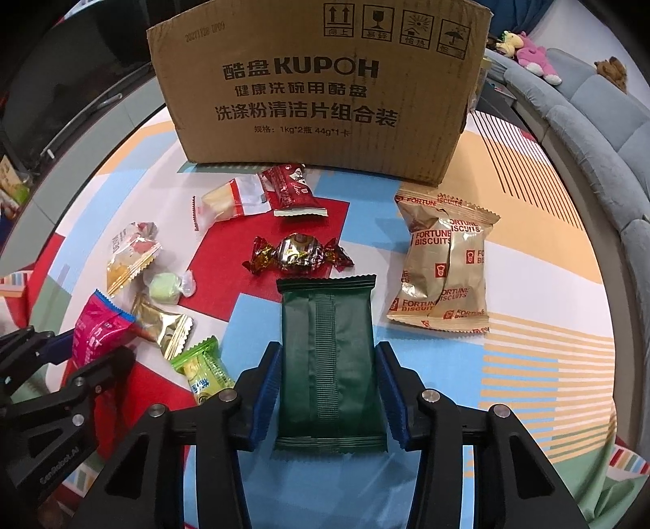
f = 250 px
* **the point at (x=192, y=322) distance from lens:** 13.4 cm
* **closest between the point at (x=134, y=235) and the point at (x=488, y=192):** The point at (x=134, y=235)
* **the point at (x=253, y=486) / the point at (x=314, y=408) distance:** 6.0 cm
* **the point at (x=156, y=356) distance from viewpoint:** 12.5 cm
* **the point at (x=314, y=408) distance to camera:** 10.5 cm
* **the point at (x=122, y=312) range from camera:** 11.8 cm
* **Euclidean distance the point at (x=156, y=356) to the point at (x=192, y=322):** 3.6 cm
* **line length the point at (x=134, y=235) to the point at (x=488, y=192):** 28.8 cm
